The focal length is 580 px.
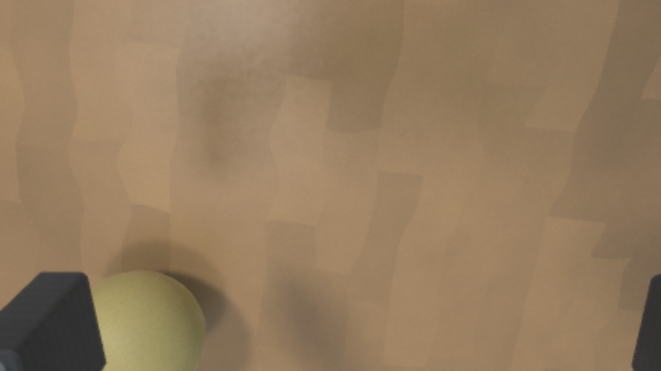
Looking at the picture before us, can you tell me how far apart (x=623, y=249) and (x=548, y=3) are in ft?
0.292

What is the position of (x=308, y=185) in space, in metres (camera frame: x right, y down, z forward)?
(-0.007, 0.000, 0.189)

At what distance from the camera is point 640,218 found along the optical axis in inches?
7.49

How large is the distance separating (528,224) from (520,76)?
0.051m

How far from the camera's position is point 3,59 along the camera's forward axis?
176 mm

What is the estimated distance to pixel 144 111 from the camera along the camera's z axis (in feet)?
0.594

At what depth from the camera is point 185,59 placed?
0.573 ft

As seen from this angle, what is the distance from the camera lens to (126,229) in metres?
0.197

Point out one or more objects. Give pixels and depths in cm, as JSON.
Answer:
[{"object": "ball", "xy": [146, 338], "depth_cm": 16.9}]

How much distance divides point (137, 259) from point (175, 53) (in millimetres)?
73

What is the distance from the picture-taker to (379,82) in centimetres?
17.5

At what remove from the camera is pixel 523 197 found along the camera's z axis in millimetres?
188

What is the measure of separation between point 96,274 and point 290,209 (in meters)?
0.073

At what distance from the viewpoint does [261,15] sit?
6.65 inches

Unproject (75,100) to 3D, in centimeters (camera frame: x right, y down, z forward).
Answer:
(-7.7, -2.6, 18.0)
